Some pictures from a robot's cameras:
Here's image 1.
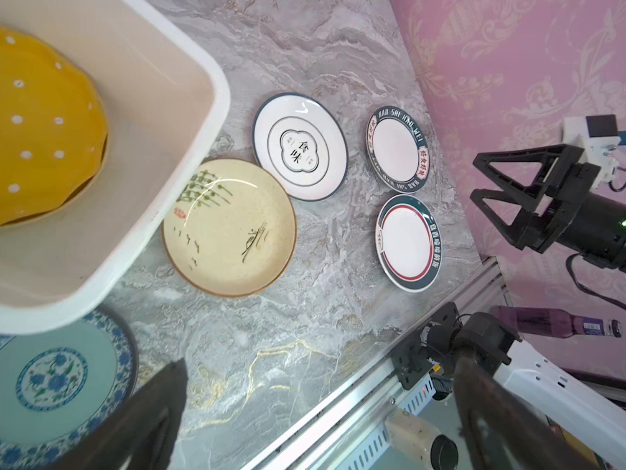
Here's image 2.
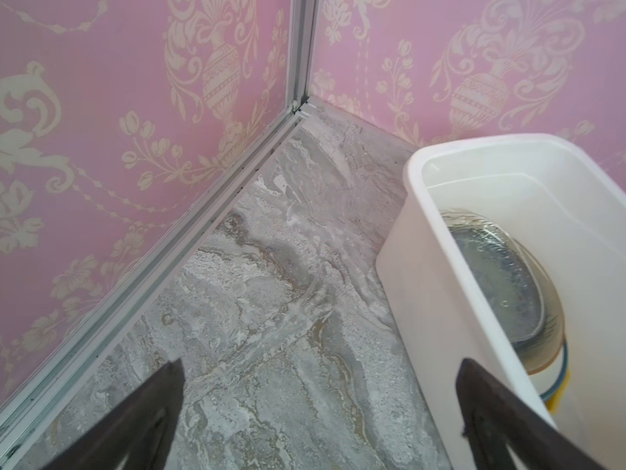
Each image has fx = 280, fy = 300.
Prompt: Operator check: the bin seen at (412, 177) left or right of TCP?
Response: From what I can see, right.

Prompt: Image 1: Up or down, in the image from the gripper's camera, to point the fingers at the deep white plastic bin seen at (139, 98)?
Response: Up in the wrist-cam view.

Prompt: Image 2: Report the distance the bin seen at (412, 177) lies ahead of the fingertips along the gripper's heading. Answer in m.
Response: That'd be 0.181 m.

